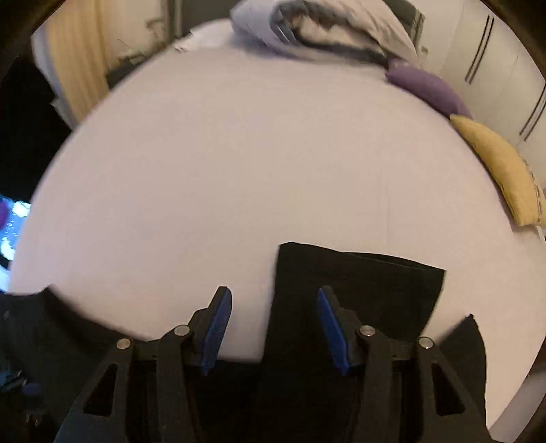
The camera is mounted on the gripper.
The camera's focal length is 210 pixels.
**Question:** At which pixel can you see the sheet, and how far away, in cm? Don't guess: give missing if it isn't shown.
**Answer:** (x=239, y=163), 25.8 centimeters

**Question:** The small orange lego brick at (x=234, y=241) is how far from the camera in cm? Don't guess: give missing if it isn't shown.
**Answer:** missing

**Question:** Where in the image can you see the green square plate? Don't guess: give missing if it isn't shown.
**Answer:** missing

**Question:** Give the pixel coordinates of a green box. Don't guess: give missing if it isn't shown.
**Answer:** missing

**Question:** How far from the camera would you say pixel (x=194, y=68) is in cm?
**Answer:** The camera is 43.4 centimeters from pixel (x=194, y=68).

